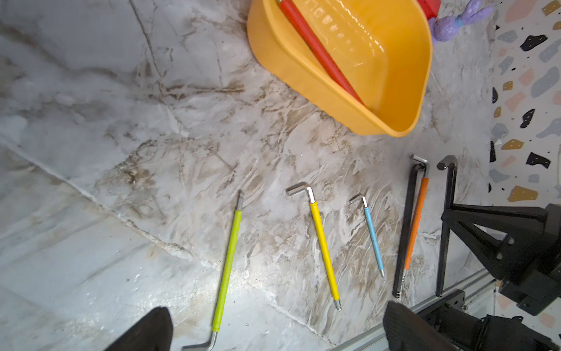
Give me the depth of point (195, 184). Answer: It's about 22.3 centimeters away.
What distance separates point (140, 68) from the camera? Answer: Estimated at 20.3 centimeters.
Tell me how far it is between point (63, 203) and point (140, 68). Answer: The distance is about 12.3 centimeters.
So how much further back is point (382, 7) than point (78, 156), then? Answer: by 11.3 centimeters
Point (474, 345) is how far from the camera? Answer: Somewhere near 37.8 centimeters.
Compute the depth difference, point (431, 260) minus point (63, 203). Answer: By about 27.2 centimeters.
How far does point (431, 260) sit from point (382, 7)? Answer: They're about 42.8 centimeters apart.
